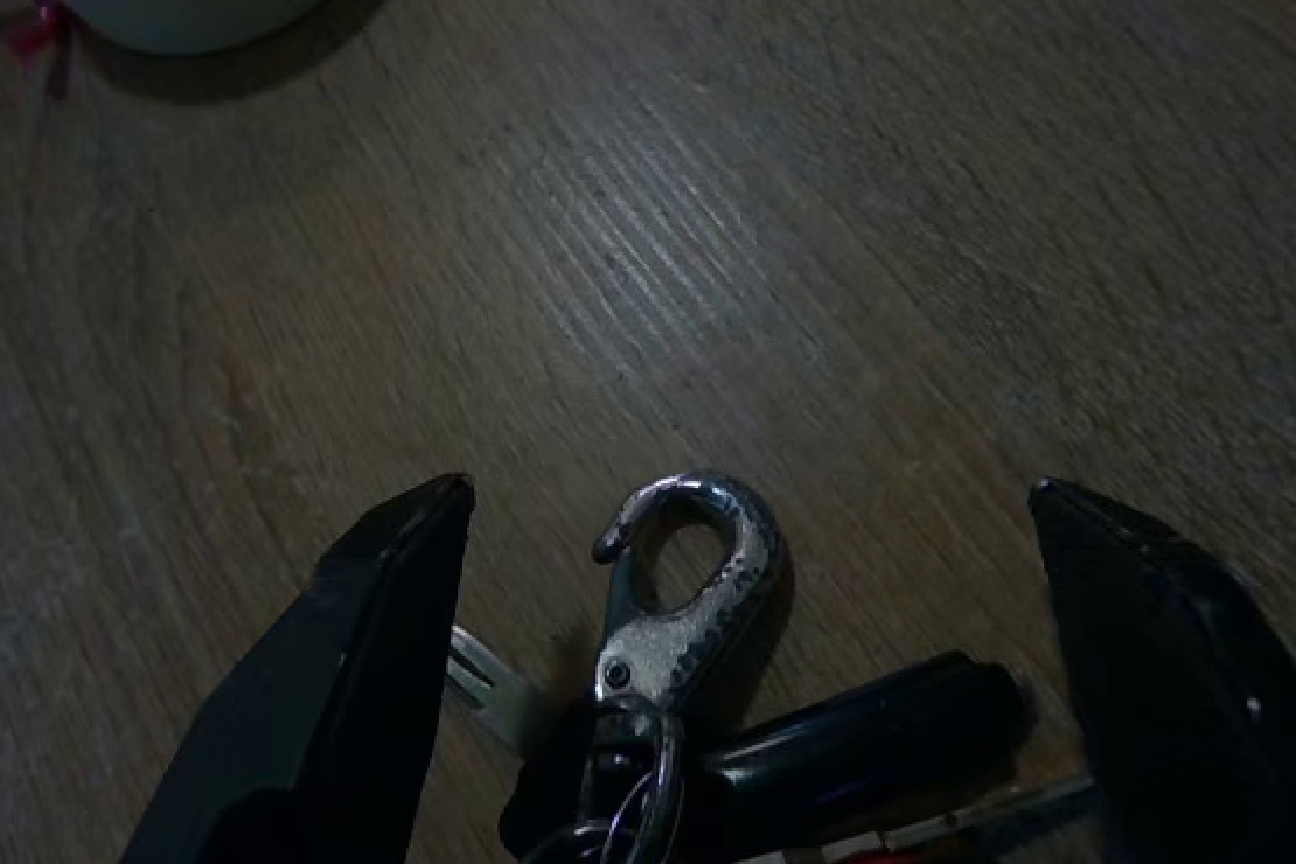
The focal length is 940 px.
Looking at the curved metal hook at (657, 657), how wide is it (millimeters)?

Approximately 25mm.

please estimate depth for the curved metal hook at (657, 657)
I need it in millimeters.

Somewhere near 127mm.

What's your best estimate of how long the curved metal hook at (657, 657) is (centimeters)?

Probably 3.7cm.

